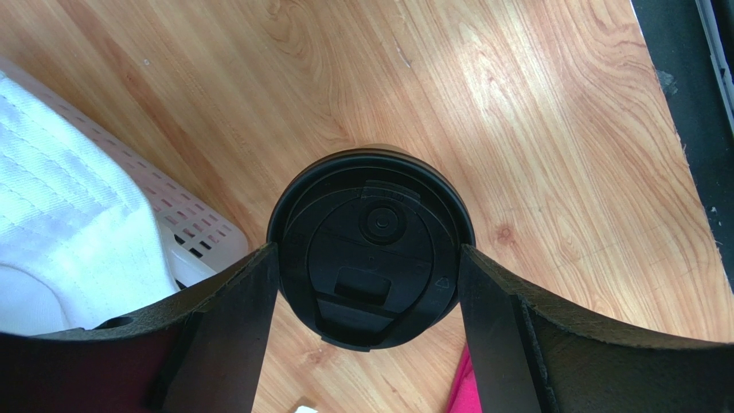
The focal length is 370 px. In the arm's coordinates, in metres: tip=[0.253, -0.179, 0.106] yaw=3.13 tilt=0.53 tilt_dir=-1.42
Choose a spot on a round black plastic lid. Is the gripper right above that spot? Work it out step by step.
Round black plastic lid: at (370, 230)
Going straight down, the gripper lands at: (370, 257)
Error right in the image ≈ 0.000 m
Error up in the image ≈ 0.013 m
Image right, in the arm's axes = (cos(yaw), sin(yaw)) = (cos(3.13), sin(3.13)) = (-1.000, 0.012)
Image up, in the arm's axes = (-sin(yaw), cos(yaw)) = (-0.012, -1.000)
Move = error right × image right + error up × image up = 0.000 × (-1.000, 0.012) + 0.013 × (-0.012, -1.000) = (0.000, -0.013) m
New position = tip + move = (0.253, -0.179) + (0.000, -0.013) = (0.253, -0.192) m
Length of the move = √(0.000² + (-0.013)²) = 0.013 m
Lined up (within 0.02 m)? 0.013 < 0.02, so yes
